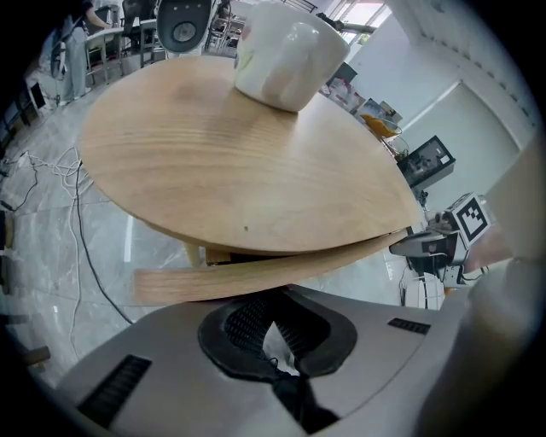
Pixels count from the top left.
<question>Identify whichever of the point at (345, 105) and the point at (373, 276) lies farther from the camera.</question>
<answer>The point at (345, 105)</answer>
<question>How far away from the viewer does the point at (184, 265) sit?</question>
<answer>40.6 cm</answer>
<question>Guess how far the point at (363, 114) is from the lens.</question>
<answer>134.3 cm</answer>
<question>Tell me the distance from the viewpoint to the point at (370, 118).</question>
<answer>126.6 cm</answer>
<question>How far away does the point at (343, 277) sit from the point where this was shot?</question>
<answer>67.5 cm</answer>
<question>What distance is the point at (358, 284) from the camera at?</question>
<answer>71.3 cm</answer>
